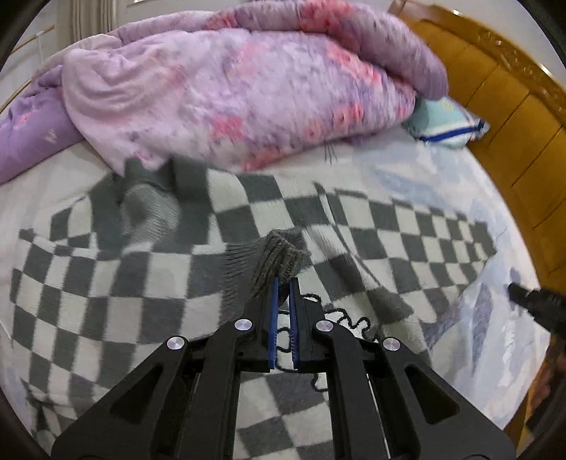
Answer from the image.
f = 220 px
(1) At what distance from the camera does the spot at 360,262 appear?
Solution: approx. 0.223 metres
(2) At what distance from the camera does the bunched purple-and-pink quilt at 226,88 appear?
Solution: approx. 0.249 metres
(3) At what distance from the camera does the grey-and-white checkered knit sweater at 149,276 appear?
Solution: approx. 0.180 metres
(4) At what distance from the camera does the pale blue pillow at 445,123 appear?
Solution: approx. 0.433 metres
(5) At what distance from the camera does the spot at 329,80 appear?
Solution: approx. 0.246 metres
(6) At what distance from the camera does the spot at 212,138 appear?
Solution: approx. 0.241 metres
